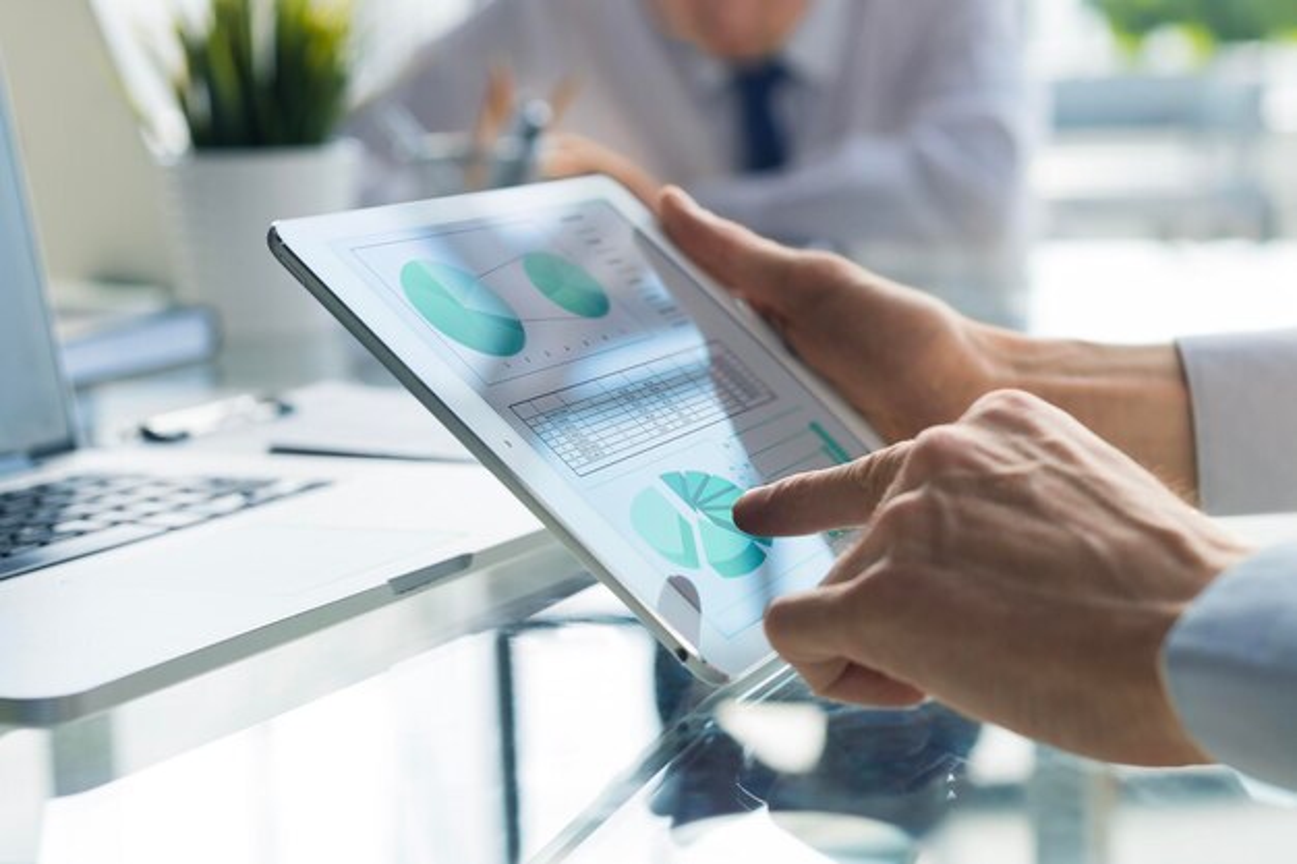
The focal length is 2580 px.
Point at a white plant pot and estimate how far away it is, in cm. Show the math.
Position in the image: (241, 226)
Edges: (222, 328), (284, 148)
Apparent size = √((284 − 222)² + (328 − 148)²) = 190 px
Actual size ≈ 12.5 cm
Distance = focal length × actual size ÷ apparent size = 2580 × 12.5 ÷ 190 = 169.7 cm
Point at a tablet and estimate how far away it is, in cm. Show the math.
Position in the image: (597, 390)
Edges: (378, 208), (817, 581)
Apparent size = √((817 − 378)² + (581 − 208)²) = 576 px
Actual size ≈ 21.4 cm
Distance = focal length × actual size ÷ apparent size = 2580 × 21.4 ÷ 576 = 95.9 cm
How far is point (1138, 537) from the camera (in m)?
0.827
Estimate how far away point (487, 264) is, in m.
0.989
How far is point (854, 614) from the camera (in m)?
0.832
